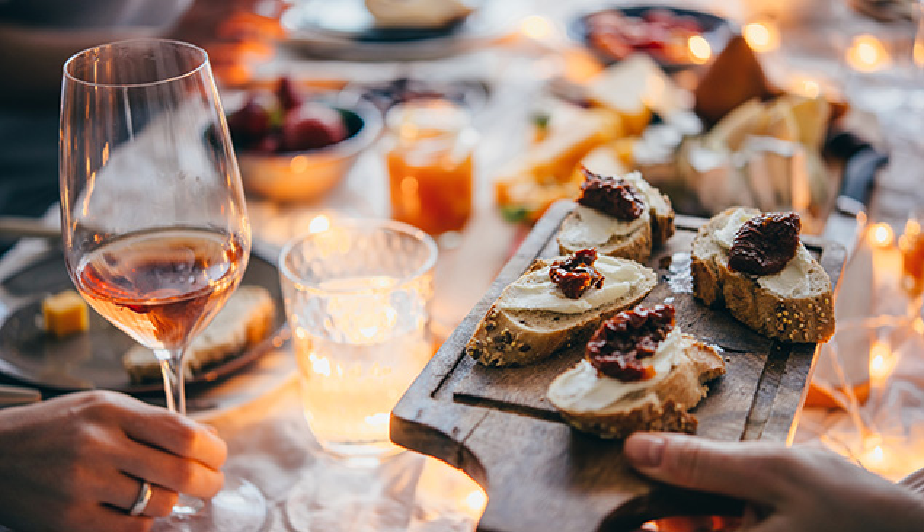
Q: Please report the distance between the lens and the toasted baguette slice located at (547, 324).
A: 50.5 centimetres.
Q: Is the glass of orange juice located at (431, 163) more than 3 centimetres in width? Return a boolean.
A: True
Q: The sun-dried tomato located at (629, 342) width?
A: 2.7 centimetres.
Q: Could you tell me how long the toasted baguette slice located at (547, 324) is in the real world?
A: 8.2 centimetres.
